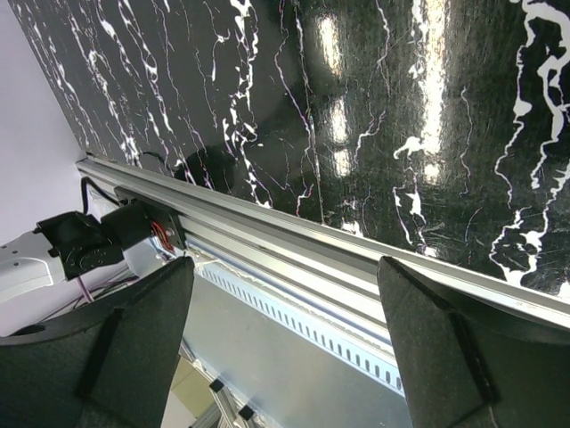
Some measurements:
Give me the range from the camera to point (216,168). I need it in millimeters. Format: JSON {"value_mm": 361}
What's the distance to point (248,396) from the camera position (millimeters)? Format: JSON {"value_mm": 704}
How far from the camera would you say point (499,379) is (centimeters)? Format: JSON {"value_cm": 6.4}
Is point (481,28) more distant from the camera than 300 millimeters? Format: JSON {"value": false}
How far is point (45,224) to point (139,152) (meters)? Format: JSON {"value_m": 0.159}
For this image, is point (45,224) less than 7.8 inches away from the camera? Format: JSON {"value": false}
